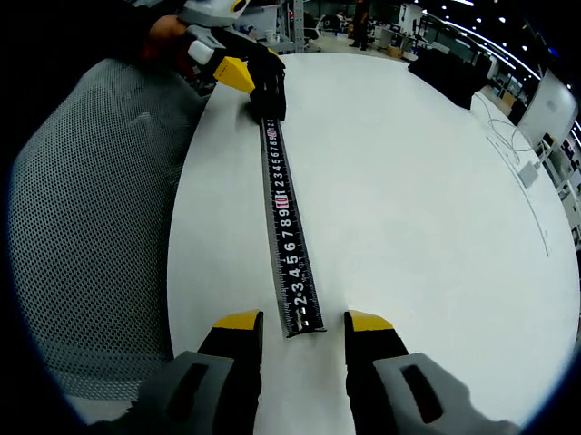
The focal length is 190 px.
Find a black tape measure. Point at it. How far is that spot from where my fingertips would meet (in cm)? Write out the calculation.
Where the fingertips would meet: at (304, 310), depth ≈ 12.5 cm
Black tape measure: at (291, 266), depth ≈ 13.8 cm
Forward = object depth - fingertip depth = 13.8 - 12.5 = 1.3 cm
Right of the fingertips ≈ -0.9 cm
Down from the fingertips ≈ -2.9 cm
Distance = sqrt(forward^2 + right^2 + down^2) = sqrt(1.3^2 + (-0.9)^2 + (-2.9)^2) = 3.3 cm
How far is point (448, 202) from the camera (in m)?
0.17
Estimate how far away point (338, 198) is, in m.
0.18
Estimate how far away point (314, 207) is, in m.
0.17
